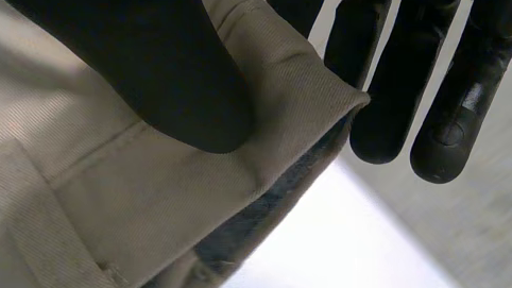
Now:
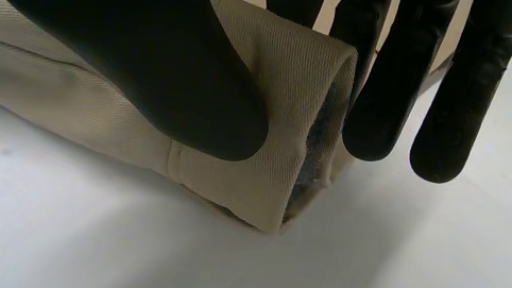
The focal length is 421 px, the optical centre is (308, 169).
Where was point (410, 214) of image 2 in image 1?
out of view
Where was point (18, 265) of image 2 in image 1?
out of view
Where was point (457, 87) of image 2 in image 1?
on the gripper
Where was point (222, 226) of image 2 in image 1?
out of view
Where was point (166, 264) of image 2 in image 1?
out of view
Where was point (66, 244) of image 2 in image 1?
out of view
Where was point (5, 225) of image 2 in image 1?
out of view
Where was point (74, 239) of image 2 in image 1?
out of view
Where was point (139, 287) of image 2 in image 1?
out of view
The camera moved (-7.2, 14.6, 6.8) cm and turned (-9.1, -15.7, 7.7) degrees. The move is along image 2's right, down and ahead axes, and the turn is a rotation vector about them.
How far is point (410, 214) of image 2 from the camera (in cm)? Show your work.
In image 1: out of view, so can't triangulate
Estimated depth ~ 20.1 cm
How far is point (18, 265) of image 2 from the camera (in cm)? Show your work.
In image 1: out of view, so can't triangulate
Estimated depth ~ 12.4 cm
